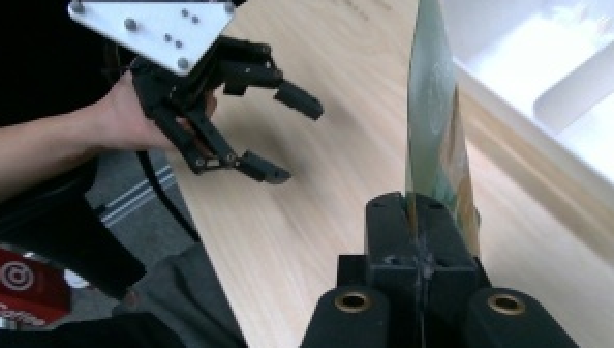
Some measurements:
Question: please estimate depth for the spot at 364,32
A) 21.1 cm
B) 48.0 cm
C) 31.9 cm
Answer: B

Question: Depth estimate for the spot at 145,239, please.
A) 135.8 cm
B) 195.8 cm
Answer: A

Question: Estimate the distance between the camera and the spot at 292,268.
A) 20.5 cm
B) 37.0 cm
Answer: B

Question: Depth to the spot at 127,332, please.
A) 24.5 cm
B) 46.5 cm
Answer: B

Question: Distance from camera to the spot at 54,320: does it exceed 70 cm?
A) Yes
B) No
Answer: A

